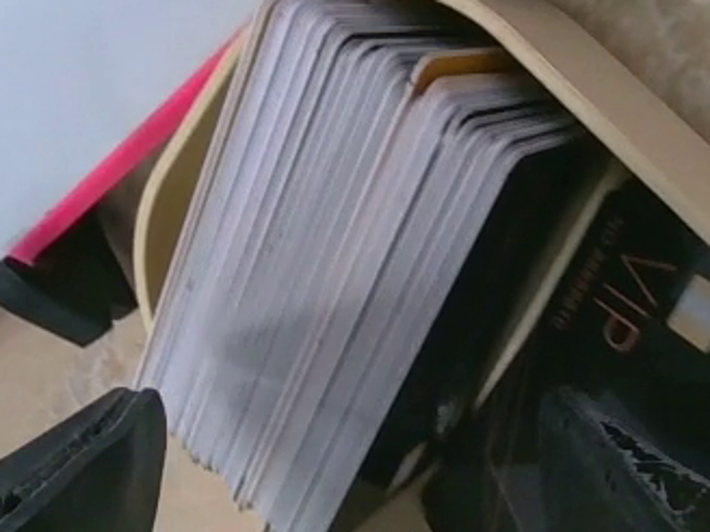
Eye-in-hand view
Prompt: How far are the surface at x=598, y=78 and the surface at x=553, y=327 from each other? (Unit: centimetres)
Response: 5.2 cm

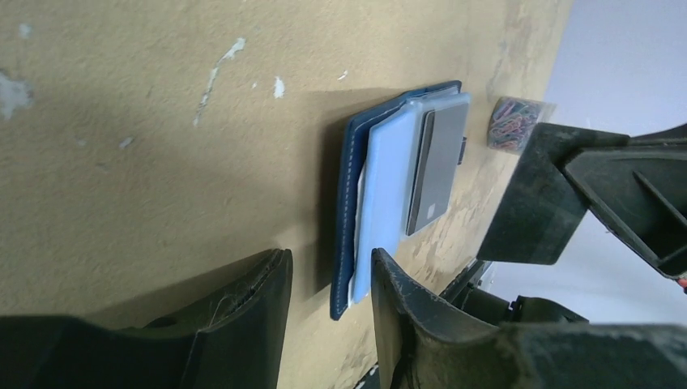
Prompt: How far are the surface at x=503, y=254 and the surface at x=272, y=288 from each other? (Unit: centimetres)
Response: 15.1 cm

